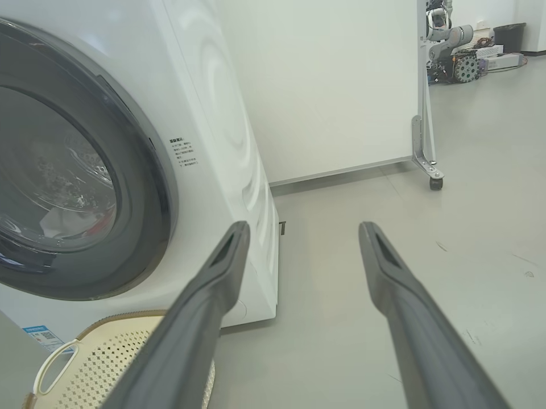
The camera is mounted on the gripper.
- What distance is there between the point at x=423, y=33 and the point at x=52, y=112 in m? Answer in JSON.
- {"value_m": 0.972}
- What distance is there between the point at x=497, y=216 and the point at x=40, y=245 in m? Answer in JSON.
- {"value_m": 1.103}
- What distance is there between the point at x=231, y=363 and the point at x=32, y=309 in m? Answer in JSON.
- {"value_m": 0.450}
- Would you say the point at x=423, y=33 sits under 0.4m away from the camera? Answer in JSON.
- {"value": false}
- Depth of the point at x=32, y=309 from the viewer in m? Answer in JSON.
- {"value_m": 0.610}
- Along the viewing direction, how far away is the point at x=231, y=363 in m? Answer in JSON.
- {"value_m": 0.583}
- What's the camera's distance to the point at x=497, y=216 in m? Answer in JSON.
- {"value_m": 0.746}
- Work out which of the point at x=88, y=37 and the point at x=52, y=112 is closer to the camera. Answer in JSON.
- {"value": "point at x=88, y=37"}
